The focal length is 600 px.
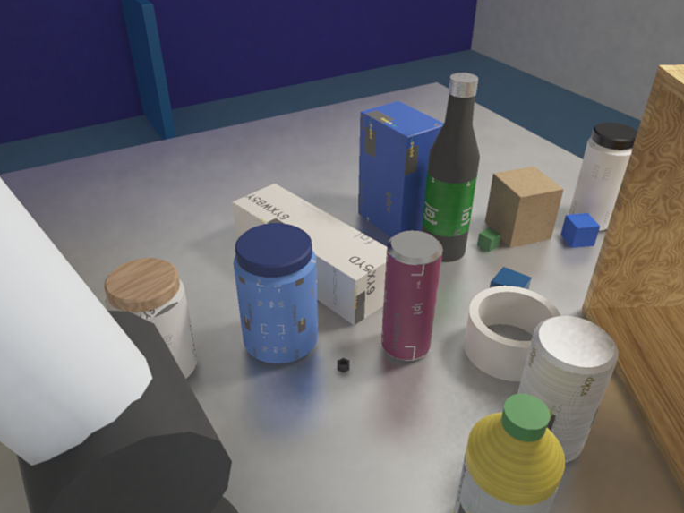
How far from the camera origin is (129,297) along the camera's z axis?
53.0cm

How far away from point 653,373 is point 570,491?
0.558ft

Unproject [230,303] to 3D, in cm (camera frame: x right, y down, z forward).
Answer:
(-13.0, 5.5, 70.3)

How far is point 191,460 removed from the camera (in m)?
0.309

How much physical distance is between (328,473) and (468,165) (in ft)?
1.221

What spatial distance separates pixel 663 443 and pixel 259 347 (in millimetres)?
386

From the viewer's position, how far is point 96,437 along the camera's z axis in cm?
28.3

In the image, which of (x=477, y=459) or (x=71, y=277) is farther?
(x=477, y=459)

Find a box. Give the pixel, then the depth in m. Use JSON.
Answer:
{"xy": [394, 166], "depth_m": 0.750}

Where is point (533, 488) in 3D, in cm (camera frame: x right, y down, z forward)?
(12.8, 15.5, 40.1)

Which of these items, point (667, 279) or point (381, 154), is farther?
point (381, 154)

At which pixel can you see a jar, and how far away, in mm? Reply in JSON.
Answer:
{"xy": [602, 171], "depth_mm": 771}

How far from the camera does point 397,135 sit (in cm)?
72.3

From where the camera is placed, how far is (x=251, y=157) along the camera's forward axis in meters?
1.002

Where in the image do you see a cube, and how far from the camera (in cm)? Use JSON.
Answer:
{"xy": [580, 230], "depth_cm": 77.9}

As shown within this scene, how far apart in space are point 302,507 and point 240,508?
0.051m

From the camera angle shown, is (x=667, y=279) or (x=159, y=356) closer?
(x=159, y=356)

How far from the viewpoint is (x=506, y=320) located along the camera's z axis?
2.205 feet

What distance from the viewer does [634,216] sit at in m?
0.608

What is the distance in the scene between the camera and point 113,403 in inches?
11.38
